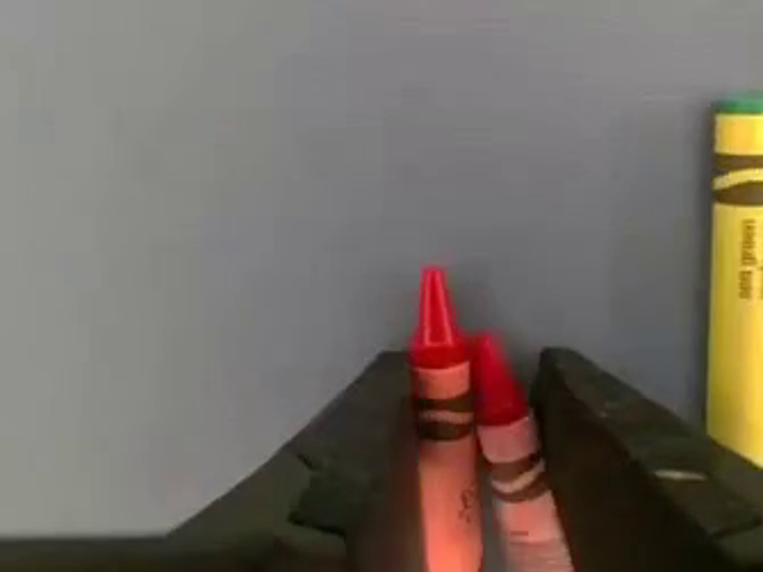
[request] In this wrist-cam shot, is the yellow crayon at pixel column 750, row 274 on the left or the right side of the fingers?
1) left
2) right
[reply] 2)
